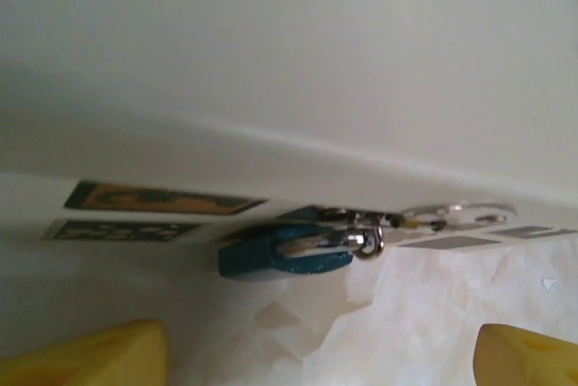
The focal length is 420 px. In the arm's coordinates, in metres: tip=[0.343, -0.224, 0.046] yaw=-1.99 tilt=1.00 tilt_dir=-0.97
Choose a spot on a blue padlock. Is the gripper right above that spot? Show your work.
Blue padlock: pixel (280, 253)
Going straight down, the gripper lands at: (251, 343)
Error right in the picture ≈ -0.018 m, after correcting for the viewing angle (in raw pixels, the point is right of the landing spot)
Error up in the picture ≈ 0.017 m
Picture right, in the arm's axes = (cos(yaw), sin(yaw)) = (cos(-1.99), sin(-1.99)) = (-0.407, -0.913)
Picture up, in the arm's axes = (-sin(yaw), cos(yaw)) = (0.913, -0.407)
Move = error right * picture right + error up * picture up = -0.018 * (-0.407, -0.913) + 0.017 * (0.913, -0.407) = (0.023, 0.010) m
Target = tip + move = (0.343, -0.224) + (0.023, 0.010) = (0.366, -0.214) m
Length of the move = sqrt(0.023^2 + 0.010^2) = 0.025 m
Lined up (within 0.02 m)? 0.025 >= 0.02, so no
